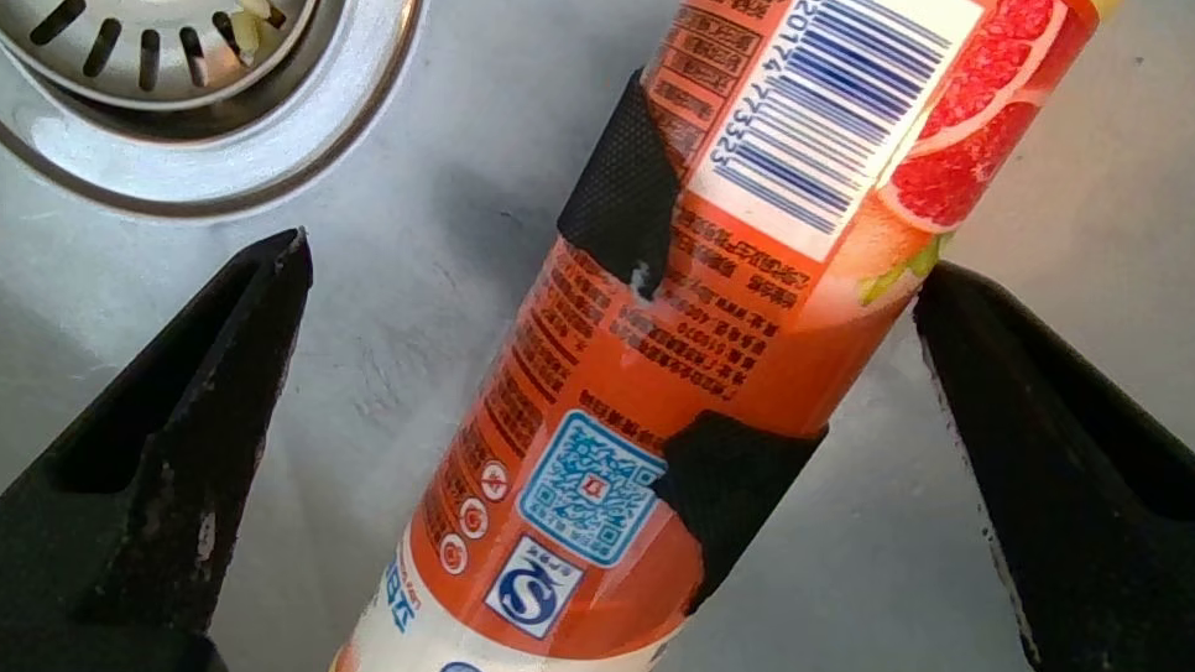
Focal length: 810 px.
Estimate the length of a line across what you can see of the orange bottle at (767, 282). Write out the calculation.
Physical size ≈ 4.9 cm
Edge pixels: (589, 161), (873, 354)
Size in the image = √((873 − 589)² + (354 − 161)²) = 343 px
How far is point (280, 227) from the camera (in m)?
0.17
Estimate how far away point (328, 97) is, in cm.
16.4
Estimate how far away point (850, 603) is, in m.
0.18
